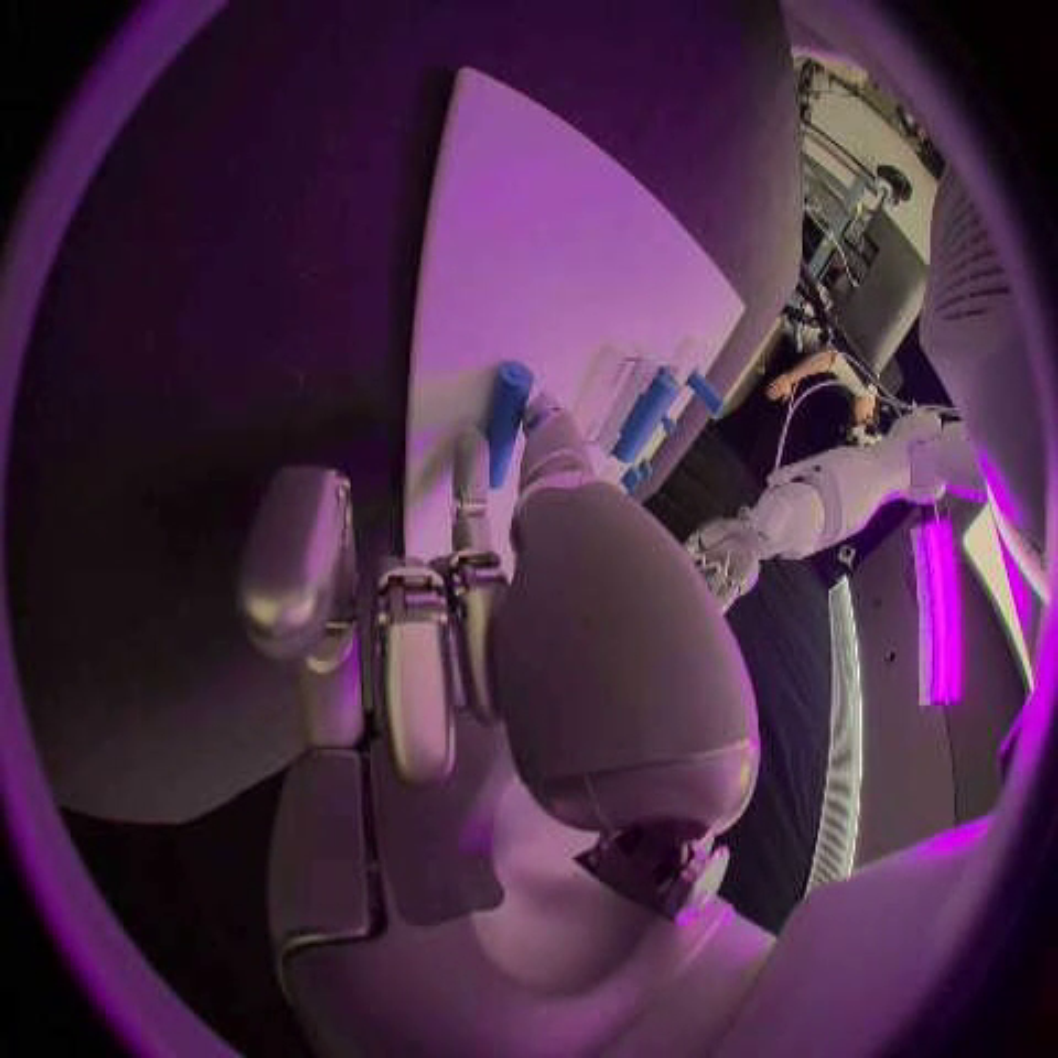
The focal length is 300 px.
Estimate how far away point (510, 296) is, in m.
0.09
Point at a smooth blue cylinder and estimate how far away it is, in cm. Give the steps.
Position in the image: (651, 406)
Opposite edges: (617, 457), (672, 375)
Size in pixels = sqrt((672 - 617)^2 + (457 - 375)^2) = 99 px
Physical size ≈ 6.2 cm
Distance = focal length * physical size / size in pixels = 300 * 6.2 / 99 = 18.8 cm
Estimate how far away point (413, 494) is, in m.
0.13
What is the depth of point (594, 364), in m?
0.15
